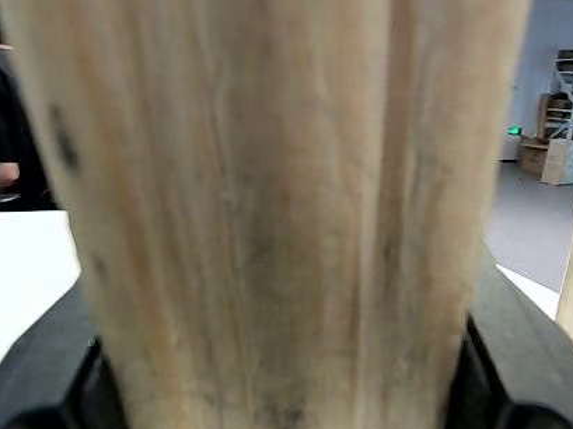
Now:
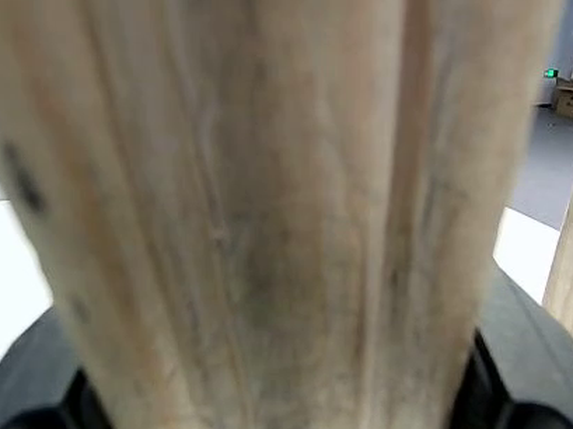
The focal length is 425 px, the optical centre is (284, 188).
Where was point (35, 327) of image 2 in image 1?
on the gripper
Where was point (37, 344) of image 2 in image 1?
on the gripper
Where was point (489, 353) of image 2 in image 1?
on the gripper
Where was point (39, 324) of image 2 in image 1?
on the gripper
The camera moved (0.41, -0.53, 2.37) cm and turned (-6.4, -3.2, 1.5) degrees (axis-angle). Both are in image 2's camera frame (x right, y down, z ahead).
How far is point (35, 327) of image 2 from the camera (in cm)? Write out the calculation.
Match in image 1: it moves with the camera, so can't triangulate
Depth ≈ 6.5 cm
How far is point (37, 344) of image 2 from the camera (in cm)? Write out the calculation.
Match in image 1: it moves with the camera, so can't triangulate
Depth ≈ 6.2 cm
